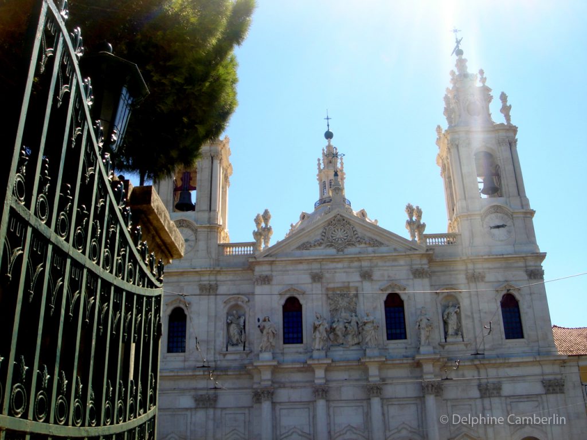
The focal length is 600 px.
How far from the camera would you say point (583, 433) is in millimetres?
24938

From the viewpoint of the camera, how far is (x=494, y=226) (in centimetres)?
2889

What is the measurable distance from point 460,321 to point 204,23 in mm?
22688

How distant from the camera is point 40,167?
9.82 feet

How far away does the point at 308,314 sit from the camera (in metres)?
27.3

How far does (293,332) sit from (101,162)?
951 inches

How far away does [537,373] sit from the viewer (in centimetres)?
2594

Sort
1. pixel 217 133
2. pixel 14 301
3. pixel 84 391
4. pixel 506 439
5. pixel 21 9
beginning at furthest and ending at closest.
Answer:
pixel 506 439, pixel 217 133, pixel 21 9, pixel 84 391, pixel 14 301

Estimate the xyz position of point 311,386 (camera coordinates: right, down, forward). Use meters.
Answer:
(0.78, 7.17, 26.05)

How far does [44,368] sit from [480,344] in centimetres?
2580

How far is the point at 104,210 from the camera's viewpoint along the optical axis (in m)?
3.89

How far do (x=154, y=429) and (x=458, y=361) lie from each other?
2299cm

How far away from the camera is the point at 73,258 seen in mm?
3311

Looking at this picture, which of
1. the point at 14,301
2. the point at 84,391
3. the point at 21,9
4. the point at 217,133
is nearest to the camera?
the point at 14,301

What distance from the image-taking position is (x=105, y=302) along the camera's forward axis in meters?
3.84

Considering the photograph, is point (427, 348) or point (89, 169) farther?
point (427, 348)

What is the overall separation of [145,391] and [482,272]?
25153 mm

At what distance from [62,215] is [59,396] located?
37.6 inches

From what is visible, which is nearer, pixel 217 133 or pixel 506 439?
pixel 217 133

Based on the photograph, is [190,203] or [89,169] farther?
[190,203]

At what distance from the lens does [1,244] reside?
2.57 metres

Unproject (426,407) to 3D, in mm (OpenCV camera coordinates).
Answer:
(5551, 7830, 25297)

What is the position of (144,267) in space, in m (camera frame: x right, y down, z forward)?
(-1.17, 0.38, 4.77)
